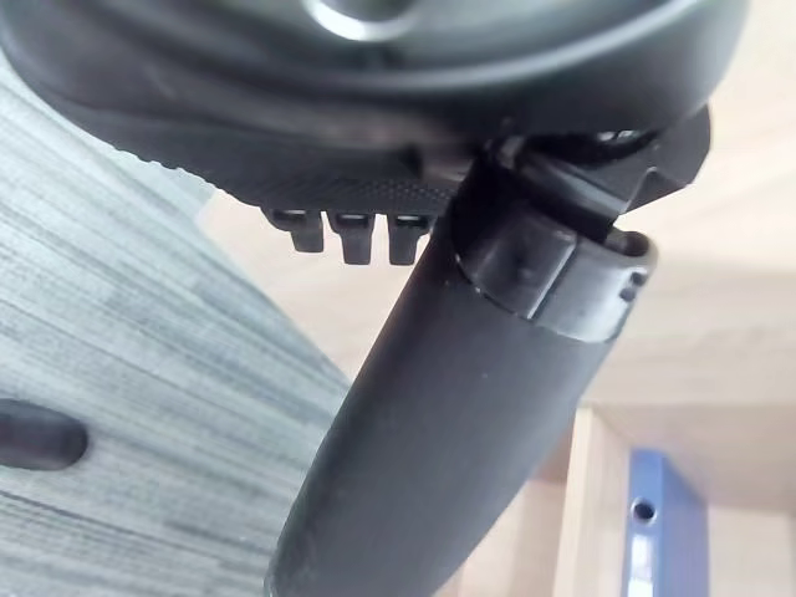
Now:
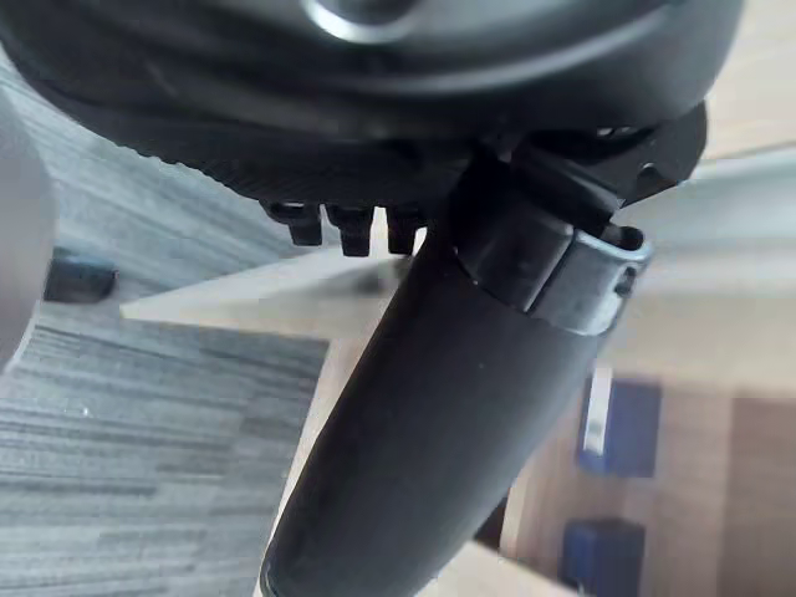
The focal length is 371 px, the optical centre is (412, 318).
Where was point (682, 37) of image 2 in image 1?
on the gripper
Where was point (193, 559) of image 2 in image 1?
out of view
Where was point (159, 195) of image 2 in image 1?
[165, 347]
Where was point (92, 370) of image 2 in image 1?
[38, 543]
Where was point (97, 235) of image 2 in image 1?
[88, 388]
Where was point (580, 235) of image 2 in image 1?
on the gripper
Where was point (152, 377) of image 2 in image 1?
[101, 555]
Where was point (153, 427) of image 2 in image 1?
out of view
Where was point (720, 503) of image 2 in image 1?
out of view
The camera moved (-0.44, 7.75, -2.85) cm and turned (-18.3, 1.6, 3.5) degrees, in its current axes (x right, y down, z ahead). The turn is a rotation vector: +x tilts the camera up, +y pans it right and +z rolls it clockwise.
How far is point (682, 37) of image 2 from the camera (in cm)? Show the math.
In image 1: it moves with the camera, so can't triangulate
Depth ≈ 3.9 cm
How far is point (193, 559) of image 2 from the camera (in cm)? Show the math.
In image 1: out of view, so can't triangulate
Depth ≈ 61.4 cm
